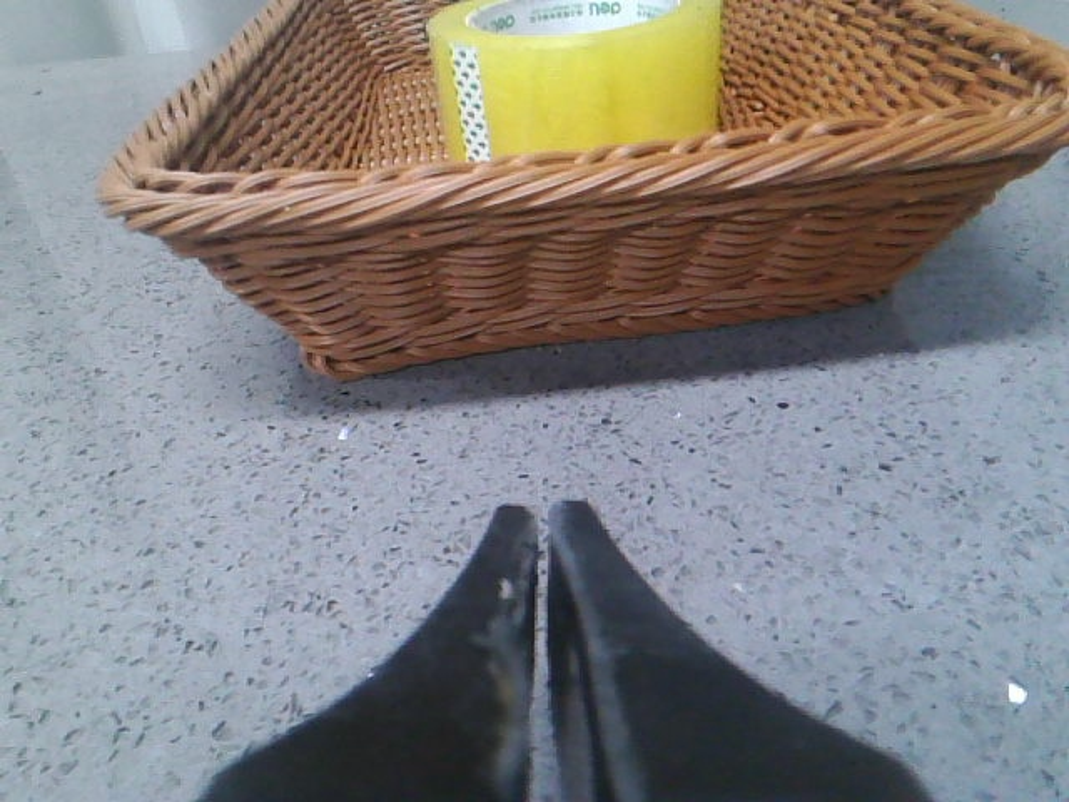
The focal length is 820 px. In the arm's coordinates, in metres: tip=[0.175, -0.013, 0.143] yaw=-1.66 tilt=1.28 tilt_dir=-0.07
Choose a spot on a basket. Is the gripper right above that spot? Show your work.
Basket: pixel (914, 116)
Where the gripper would land: (542, 754)
Offset right in the image ≈ 0.085 m
Offset up in the image ≈ 0.105 m
Image right, in the arm's axes = (cos(yaw), sin(yaw)) = (cos(-1.66), sin(-1.66)) = (-0.089, -0.996)
Image up, in the arm's axes = (-sin(yaw), cos(yaw)) = (0.996, -0.089)
Move = offset right × image right + offset up × image up = 0.085 × (-0.089, -0.996) + 0.105 × (0.996, -0.089) = (0.097, -0.094) m
Target = tip + move = (0.175, -0.013) + (0.097, -0.094) = (0.272, -0.107) m
Distance to move = √(0.097² + (-0.094)²) = 0.135 m
Lined up (within 0.02 m)? 0.135 ≥ 0.02, so no
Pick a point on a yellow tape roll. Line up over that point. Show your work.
Yellow tape roll: pixel (537, 74)
Where the gripper would land: (542, 754)
Offset right in the image ≈ 0.002 m
Offset up in the image ≈ 0.204 m
Image right, in the arm's axes = (cos(yaw), sin(yaw)) = (cos(-1.66), sin(-1.66)) = (-0.089, -0.996)
Image up, in the arm's axes = (-sin(yaw), cos(yaw)) = (0.996, -0.089)
Move = offset right × image right + offset up × image up = 0.002 × (-0.089, -0.996) + 0.204 × (0.996, -0.089) = (0.203, -0.020) m
Target = tip + move = (0.175, -0.013) + (0.203, -0.020) = (0.378, -0.033) m
Distance to move = √(0.203² + (-0.020)²) = 0.204 m
Lined up before moving (within 0.02 m)? 0.204 ≥ 0.02, so no
